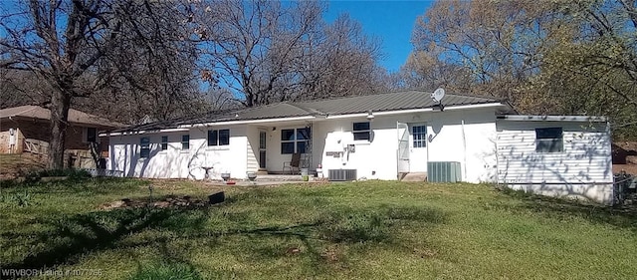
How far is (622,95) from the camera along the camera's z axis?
11289mm

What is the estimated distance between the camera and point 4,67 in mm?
11477

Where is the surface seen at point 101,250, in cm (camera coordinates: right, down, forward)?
(-265, 135, 522)

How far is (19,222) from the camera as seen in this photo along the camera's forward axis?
6.48 m

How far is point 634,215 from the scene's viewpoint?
10180 mm

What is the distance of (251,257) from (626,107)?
37.3 feet

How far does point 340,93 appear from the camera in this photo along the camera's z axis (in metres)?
30.6

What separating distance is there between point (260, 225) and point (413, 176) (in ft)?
31.3

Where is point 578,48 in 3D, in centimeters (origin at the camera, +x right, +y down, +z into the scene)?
(658, -231, 1081)

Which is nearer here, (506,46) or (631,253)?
(631,253)

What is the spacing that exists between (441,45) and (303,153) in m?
17.8

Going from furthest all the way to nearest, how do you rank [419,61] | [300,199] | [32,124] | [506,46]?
1. [419,61]
2. [32,124]
3. [506,46]
4. [300,199]

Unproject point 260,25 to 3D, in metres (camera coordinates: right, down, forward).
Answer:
(-4.03, -7.93, 29.64)

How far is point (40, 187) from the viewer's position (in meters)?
11.1

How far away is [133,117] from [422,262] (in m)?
26.3

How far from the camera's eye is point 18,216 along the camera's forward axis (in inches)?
274

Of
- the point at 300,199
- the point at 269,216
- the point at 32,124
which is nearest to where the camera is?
the point at 269,216

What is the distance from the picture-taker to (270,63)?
29.7 m

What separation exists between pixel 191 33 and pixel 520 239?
6737mm

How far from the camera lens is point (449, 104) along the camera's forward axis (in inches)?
587

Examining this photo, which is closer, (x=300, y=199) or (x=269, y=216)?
(x=269, y=216)

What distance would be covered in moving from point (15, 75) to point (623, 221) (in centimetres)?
1893

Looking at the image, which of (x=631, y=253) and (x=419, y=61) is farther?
(x=419, y=61)
